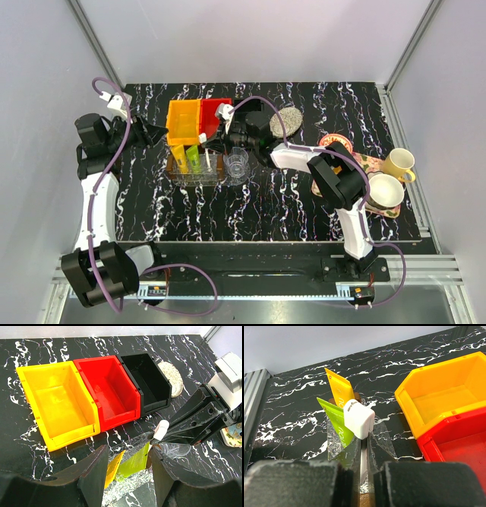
Please estimate how far the black bin at (150, 381) lies ahead of the gripper tips along its pointing axis. (in inches) Roughly is fine.
15

Right or left: which way to slide the gripper toward the black bin at (150, 381)?
right

